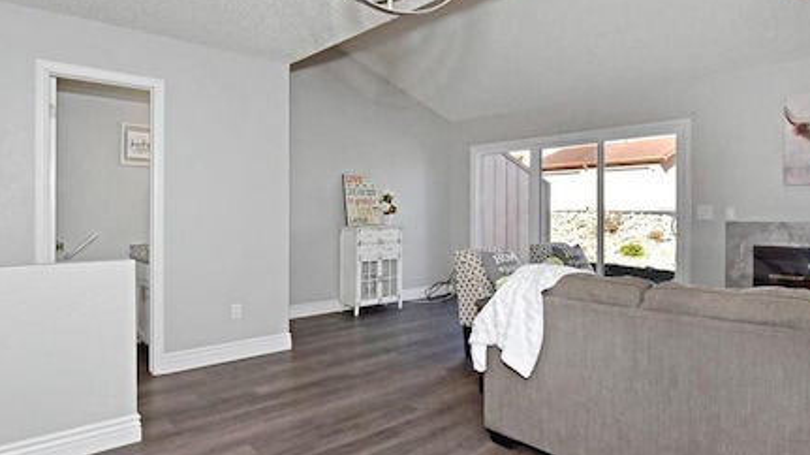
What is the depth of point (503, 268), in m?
4.191
